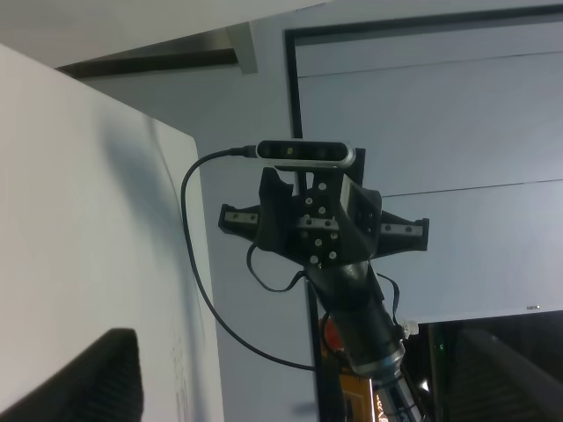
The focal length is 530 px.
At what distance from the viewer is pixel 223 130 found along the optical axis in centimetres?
145.6

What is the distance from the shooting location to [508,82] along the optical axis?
152.1 centimetres

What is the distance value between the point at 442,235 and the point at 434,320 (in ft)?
0.790

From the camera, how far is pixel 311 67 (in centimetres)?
150.3

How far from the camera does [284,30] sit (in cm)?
146.9

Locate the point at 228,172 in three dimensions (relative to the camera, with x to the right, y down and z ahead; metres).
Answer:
(-0.141, -0.099, 1.408)

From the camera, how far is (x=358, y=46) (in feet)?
4.948

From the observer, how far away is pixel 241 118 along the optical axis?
1.461 metres

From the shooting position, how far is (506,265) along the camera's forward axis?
1.514 m

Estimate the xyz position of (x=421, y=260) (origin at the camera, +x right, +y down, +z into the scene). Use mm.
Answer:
(393, 142, 1505)

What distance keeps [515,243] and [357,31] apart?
2.429ft

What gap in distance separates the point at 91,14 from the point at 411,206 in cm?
107.7

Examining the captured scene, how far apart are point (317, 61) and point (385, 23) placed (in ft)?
0.710

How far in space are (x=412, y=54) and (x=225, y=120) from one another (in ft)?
1.829

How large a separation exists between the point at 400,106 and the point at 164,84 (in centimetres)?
65.9

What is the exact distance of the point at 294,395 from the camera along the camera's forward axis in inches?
53.80

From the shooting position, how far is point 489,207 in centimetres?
151.3

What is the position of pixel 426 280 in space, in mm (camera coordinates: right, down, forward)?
(405, 198, 1505)
